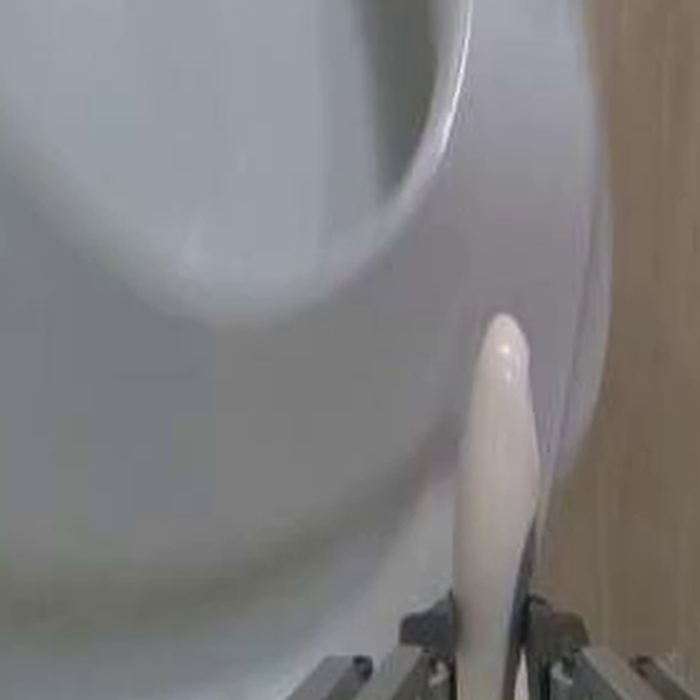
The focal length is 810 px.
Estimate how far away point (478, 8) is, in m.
0.323
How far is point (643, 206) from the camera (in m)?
0.719
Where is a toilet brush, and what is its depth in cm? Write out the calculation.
Position in the image: (498, 486)
Endpoints: (457, 519), (537, 524)
Span in pixels = √((537 - 457)² + (524 - 519)²) = 80 px
True span ≈ 1.9 cm
Distance = focal length · true span / span in pixels = 810 · 1.9 / 80 = 19.2 cm
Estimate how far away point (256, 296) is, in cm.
25.0
